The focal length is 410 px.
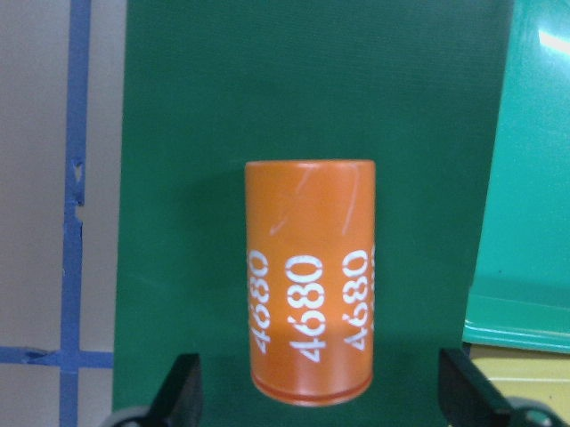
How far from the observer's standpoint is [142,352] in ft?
0.543

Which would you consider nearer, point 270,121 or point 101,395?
point 270,121

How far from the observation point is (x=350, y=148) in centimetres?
16.6

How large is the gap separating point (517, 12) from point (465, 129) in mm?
114

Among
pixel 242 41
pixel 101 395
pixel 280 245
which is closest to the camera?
pixel 280 245

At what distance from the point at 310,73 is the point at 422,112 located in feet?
0.159

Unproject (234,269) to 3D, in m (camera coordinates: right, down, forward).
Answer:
(-0.021, 0.023, 0.166)

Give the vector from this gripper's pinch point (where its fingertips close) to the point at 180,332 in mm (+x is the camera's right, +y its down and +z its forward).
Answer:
(-55, -10, 7)

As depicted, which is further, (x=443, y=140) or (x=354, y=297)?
(x=443, y=140)

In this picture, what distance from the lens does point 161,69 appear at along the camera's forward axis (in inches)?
5.96

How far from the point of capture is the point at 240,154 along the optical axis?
16.0 centimetres

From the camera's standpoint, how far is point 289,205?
4.99 inches

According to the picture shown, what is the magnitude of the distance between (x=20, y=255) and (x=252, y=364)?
0.508ft

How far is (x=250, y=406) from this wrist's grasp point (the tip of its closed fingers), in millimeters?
40

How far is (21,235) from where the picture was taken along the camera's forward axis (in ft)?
0.722

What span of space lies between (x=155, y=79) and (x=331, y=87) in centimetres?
6.6

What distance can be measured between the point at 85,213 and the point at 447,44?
0.633ft

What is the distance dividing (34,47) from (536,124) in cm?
27.9

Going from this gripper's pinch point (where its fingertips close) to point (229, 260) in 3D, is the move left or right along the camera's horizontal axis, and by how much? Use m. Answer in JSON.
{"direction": "left", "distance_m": 0.035}

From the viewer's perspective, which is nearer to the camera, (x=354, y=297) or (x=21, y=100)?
(x=354, y=297)

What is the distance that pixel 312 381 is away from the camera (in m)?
0.132

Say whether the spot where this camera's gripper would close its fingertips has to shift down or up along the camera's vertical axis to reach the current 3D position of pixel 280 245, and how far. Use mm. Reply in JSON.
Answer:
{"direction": "up", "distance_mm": 48}

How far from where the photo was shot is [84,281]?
0.745ft

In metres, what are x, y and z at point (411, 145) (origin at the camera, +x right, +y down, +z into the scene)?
(0.051, -0.028, 0.169)

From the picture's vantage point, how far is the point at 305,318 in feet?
0.426

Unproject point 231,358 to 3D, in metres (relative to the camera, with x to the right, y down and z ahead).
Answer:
(-0.023, 0.060, 0.171)

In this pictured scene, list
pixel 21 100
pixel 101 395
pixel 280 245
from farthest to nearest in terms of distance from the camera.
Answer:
pixel 101 395, pixel 21 100, pixel 280 245
